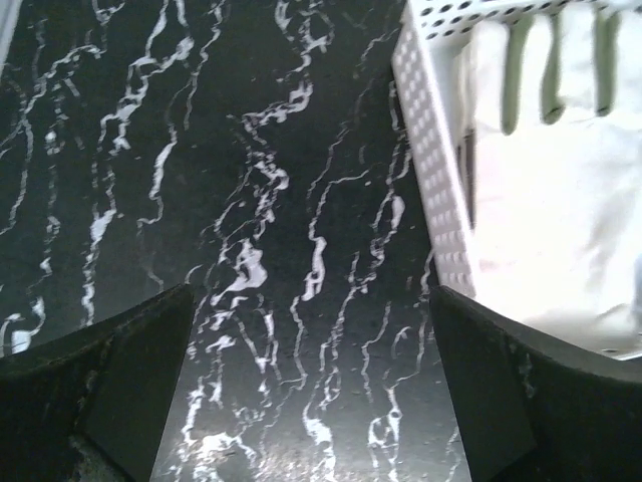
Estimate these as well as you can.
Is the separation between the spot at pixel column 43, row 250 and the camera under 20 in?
yes
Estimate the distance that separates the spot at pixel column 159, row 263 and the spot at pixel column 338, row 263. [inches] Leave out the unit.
5.7
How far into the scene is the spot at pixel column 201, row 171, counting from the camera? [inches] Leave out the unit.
12.7
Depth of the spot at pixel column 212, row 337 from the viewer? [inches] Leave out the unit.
12.4
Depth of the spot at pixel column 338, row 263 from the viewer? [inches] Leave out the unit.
12.7
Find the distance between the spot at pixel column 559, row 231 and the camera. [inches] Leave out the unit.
11.4
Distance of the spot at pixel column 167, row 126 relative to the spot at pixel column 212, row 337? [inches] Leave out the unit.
7.0
